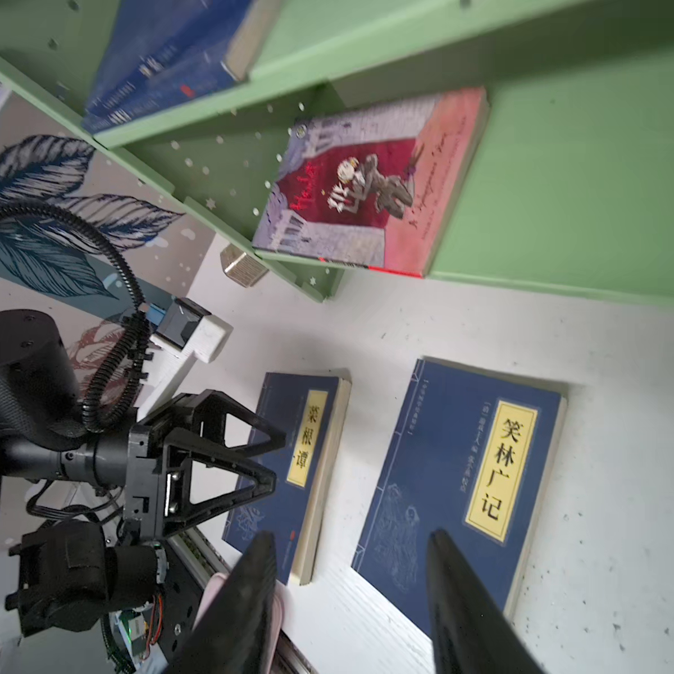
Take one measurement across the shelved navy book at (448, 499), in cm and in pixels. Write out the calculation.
Real size ≈ 13.0 cm
Edge pixels: (378, 481), (534, 522)
Size in pixels = √((534 - 378)² + (522 - 481)²) = 161 px
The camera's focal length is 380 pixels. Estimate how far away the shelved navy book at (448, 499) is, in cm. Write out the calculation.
Depth = focal length × real size / size in pixels = 380 × 13.0 / 161 = 30.7 cm
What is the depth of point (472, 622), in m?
0.065
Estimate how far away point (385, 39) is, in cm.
10.7
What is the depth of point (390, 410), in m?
0.374
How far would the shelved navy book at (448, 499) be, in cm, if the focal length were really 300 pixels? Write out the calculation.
Depth = focal length × real size / size in pixels = 300 × 13.0 / 161 = 24.2 cm
